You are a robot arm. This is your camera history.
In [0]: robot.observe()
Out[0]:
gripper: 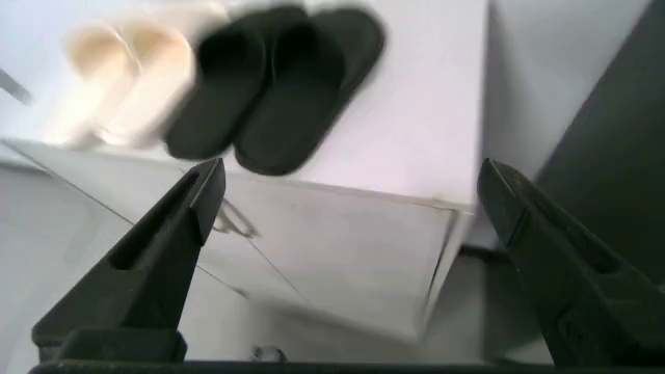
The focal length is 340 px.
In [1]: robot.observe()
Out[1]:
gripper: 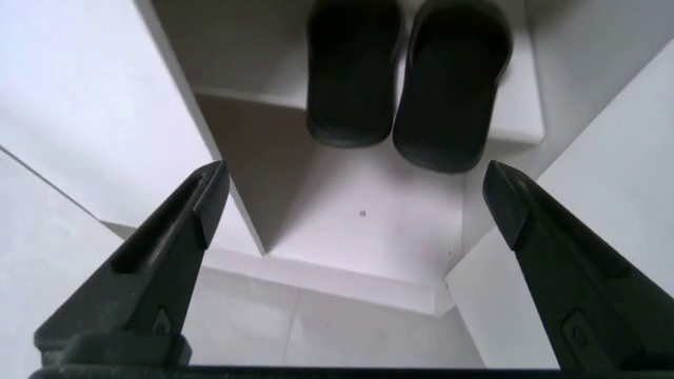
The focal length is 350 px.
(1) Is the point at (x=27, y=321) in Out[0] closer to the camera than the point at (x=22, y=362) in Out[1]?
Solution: Nope
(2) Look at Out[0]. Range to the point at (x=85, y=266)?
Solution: Around 1.085 m
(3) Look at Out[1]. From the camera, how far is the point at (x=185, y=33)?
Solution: Around 0.338 m
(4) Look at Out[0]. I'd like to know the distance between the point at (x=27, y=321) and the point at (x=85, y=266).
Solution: Around 0.206 m
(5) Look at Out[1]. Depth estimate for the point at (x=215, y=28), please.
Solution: Around 0.335 m
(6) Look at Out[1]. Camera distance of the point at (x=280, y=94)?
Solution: Around 0.298 m
